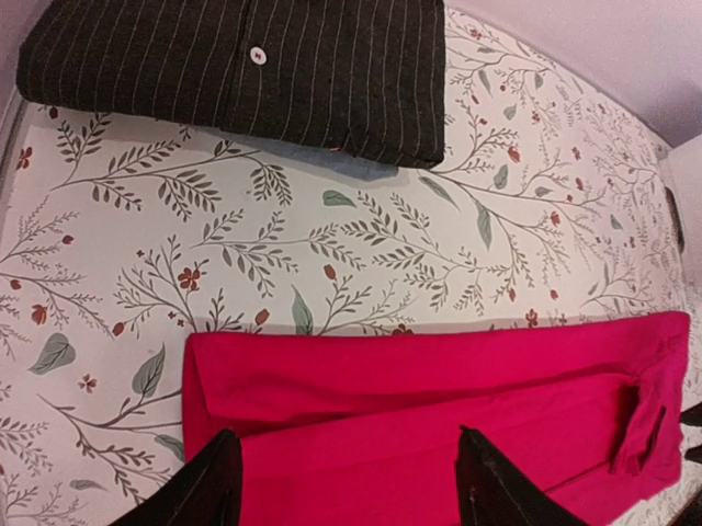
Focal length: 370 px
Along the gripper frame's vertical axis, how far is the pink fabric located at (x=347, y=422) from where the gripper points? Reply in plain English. In the gripper's own frame, the vertical correction needed to align with the pink fabric located at (x=347, y=422) is 8.2 cm down.
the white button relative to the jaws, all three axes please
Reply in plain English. About 5.2 cm left, 11.1 cm up and 15.6 cm forward.
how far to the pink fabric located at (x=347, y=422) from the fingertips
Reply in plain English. Close to 11.2 cm.
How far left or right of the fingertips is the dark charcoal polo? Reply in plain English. Just about 1.3 cm left.
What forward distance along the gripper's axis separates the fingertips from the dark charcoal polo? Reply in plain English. 17.0 cm in the pointing direction.
